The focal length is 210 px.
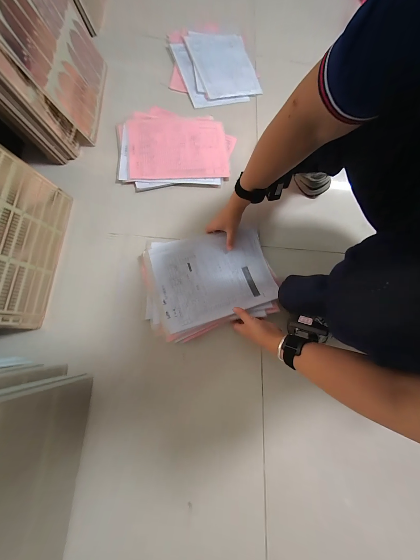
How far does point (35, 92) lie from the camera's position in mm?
479

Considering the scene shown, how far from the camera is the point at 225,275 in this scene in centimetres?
55.8

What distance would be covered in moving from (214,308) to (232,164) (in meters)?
0.47

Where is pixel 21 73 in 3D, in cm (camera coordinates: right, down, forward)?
(-40.4, -44.4, 44.8)

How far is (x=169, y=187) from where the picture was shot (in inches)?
24.72

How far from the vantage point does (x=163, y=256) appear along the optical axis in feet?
1.80

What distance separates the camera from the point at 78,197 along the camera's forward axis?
1.952 ft

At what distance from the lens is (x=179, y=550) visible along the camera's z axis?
0.52m

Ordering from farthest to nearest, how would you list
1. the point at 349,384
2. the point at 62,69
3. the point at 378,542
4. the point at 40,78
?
the point at 378,542 → the point at 62,69 → the point at 40,78 → the point at 349,384

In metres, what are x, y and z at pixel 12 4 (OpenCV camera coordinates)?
(-0.403, -0.560, 0.424)

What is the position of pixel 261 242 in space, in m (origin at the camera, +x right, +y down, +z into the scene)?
(0.153, -0.112, 0.622)

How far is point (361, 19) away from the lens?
7.70 inches

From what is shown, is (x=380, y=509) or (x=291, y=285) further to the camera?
(x=380, y=509)

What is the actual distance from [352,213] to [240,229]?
0.38 metres

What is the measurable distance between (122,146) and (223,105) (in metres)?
0.41

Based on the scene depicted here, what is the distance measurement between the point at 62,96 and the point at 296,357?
82.1 centimetres

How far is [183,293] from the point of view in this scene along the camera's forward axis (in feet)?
1.75

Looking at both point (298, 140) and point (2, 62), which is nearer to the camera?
point (298, 140)

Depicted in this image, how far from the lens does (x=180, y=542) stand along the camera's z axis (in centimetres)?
52.4

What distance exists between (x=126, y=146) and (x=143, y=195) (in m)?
0.16

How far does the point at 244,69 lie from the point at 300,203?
582 mm

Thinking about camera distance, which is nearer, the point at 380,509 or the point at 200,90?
the point at 200,90

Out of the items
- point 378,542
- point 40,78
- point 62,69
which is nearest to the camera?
point 40,78
